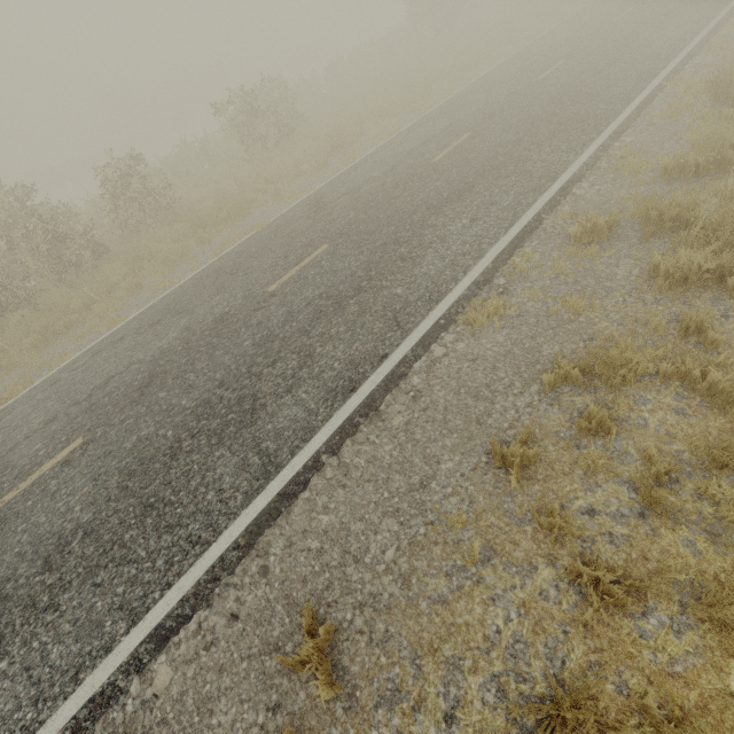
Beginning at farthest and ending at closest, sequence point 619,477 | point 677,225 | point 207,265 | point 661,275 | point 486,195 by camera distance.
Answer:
point 207,265, point 486,195, point 677,225, point 661,275, point 619,477

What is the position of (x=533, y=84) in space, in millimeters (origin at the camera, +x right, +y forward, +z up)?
(5307, 11672, 8991)

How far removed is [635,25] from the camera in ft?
41.8

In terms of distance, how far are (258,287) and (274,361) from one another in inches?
104

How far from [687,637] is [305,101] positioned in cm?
3044

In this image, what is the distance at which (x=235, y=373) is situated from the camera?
19.6 ft

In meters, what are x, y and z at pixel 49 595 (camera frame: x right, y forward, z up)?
(-3.61, 4.18, -2.61)

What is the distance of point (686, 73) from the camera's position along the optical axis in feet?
30.3

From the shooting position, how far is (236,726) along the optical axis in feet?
9.94

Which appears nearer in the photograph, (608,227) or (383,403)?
(383,403)

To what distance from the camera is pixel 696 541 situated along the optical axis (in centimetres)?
297

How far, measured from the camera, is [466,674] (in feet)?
9.23

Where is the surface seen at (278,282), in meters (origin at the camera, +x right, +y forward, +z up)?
(-1.86, 7.66, 1.76)

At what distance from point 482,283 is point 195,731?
6.18 metres

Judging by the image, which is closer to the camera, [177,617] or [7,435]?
[177,617]

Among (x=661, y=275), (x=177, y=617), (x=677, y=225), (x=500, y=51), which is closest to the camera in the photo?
(x=177, y=617)

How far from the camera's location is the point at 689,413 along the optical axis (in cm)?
364

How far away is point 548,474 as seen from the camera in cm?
364

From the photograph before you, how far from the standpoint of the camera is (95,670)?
3.52 m

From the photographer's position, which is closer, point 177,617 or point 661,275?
point 177,617

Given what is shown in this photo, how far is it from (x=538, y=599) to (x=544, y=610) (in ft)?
0.27

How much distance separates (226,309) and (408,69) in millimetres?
21971
